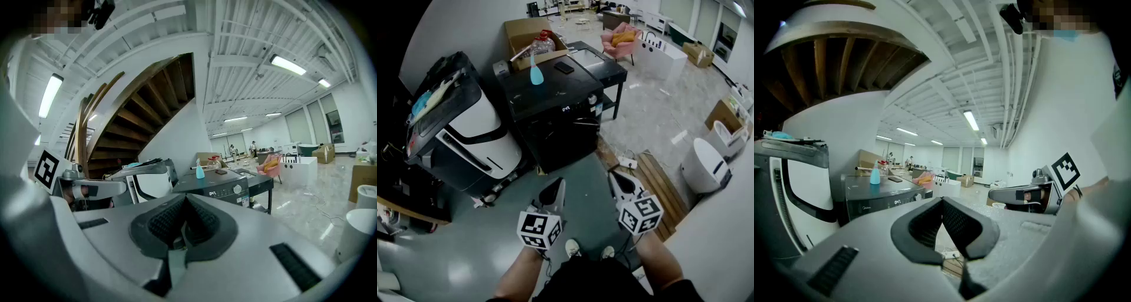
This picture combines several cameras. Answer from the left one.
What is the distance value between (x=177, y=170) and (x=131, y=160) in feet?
4.150

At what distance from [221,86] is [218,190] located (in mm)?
2455

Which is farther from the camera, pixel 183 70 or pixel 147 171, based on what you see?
pixel 183 70

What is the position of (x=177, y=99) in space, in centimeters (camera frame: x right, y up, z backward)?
(-25.6, 117.8, -194.0)

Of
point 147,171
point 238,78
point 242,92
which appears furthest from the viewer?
point 242,92

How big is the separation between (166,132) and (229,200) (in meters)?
1.932

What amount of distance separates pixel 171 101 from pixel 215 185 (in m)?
1.794

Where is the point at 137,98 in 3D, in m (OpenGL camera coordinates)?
(-0.730, 0.736, -1.066)

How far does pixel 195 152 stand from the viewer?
2.168 metres

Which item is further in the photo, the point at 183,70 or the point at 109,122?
the point at 183,70

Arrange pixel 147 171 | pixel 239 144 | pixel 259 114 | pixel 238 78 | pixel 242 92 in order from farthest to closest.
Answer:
pixel 239 144 → pixel 259 114 → pixel 242 92 → pixel 238 78 → pixel 147 171

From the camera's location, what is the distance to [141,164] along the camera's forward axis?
3.019 feet

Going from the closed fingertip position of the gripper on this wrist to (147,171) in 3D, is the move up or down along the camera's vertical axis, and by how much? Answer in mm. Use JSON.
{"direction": "down", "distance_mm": 166}

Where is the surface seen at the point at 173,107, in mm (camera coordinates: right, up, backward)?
(-350, 998, -1951)

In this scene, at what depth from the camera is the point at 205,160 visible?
1.953m

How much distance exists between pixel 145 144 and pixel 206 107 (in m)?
2.246

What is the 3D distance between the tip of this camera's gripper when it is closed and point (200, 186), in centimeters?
59.5

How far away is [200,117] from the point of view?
2.312m

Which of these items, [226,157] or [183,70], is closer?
[183,70]

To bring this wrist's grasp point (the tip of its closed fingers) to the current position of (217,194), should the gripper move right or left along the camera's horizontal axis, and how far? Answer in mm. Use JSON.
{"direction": "right", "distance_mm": 218}

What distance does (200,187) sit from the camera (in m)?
0.618

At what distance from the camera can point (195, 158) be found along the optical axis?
2158 millimetres

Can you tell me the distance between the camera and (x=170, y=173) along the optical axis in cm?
156.5

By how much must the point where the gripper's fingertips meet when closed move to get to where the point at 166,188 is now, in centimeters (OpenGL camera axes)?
(-22.4, -36.8, -79.1)

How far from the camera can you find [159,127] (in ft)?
6.932

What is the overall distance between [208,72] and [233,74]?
812 millimetres

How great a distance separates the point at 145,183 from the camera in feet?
2.574
